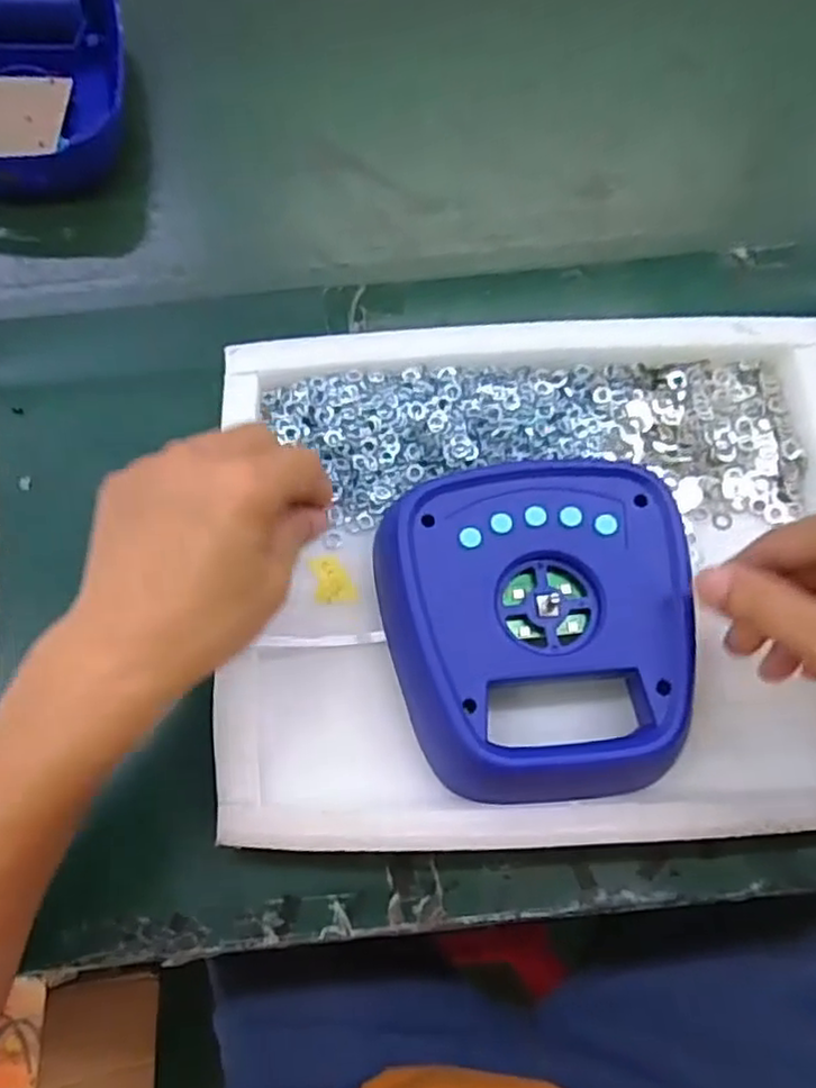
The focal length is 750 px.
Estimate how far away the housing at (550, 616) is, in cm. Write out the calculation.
Endpoints: (533, 461), (533, 803)
Physical size ≈ 18.1 cm
Size in the image = 803 − 461 = 342 px
Depth = focal length × physical size ÷ size in the image = 750 × 18.1 ÷ 342 = 39.7 cm
